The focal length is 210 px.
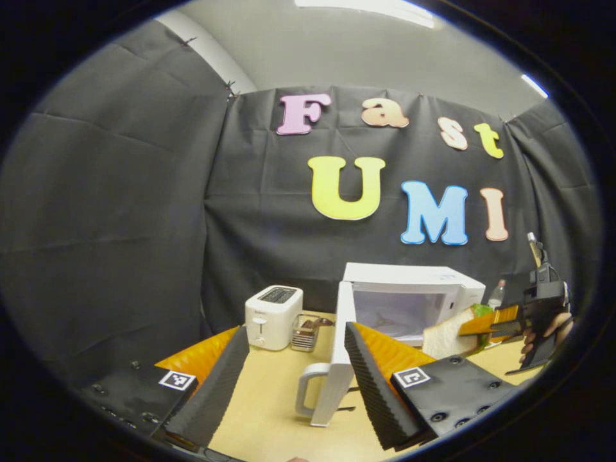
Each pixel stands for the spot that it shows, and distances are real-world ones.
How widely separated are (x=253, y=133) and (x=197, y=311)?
1106 mm

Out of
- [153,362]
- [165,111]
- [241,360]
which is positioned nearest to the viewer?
[241,360]

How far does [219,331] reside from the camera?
0.966m

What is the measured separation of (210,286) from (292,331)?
0.624m

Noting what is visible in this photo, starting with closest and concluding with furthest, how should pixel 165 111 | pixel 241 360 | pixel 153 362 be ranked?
1. pixel 241 360
2. pixel 153 362
3. pixel 165 111

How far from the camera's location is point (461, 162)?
2.718 ft

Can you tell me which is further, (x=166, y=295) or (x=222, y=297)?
(x=222, y=297)

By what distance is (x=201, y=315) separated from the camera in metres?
0.925

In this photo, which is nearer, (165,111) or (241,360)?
(241,360)

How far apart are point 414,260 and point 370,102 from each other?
1.005m

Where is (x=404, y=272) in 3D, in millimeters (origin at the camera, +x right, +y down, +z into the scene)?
(333, 158, 637)

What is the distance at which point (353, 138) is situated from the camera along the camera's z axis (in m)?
0.937

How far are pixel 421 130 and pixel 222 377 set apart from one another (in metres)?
1.267

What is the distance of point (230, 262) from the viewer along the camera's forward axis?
0.954 meters

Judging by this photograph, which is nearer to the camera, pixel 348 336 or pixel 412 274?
pixel 348 336

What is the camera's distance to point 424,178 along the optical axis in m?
0.867

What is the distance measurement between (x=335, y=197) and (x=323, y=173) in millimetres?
150

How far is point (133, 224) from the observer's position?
0.558m

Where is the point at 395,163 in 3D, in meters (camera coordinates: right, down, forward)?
(0.435, -0.378, 0.897)

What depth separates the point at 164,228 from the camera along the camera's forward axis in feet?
2.292

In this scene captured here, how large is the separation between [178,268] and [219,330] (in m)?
0.511

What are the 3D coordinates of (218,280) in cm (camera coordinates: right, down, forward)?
(-46.0, 29.1, 95.9)

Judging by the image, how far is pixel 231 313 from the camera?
3.186 ft
